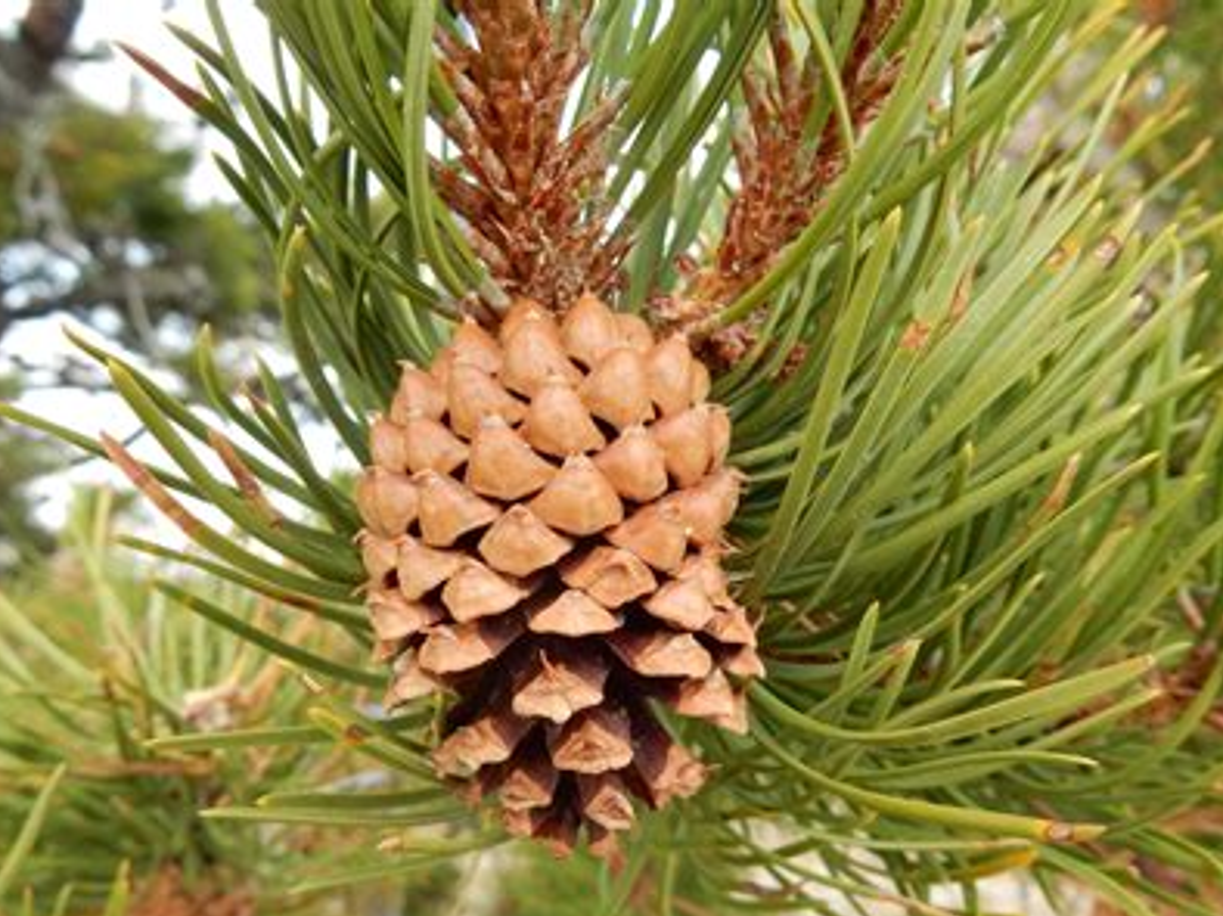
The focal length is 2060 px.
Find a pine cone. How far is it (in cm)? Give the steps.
Position in the image: (557, 563)
Edges: (526, 302), (594, 849)
Span in pixels = √((594 − 526)² + (849 − 302)²) = 551 px
Physical span ≈ 5.2 cm
Distance from the camera = focal length × physical span / span in pixels = 2060 × 5.2 / 551 = 19.4 cm
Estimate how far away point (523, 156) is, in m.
0.198
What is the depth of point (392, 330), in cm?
22.1
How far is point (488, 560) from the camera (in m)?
0.193
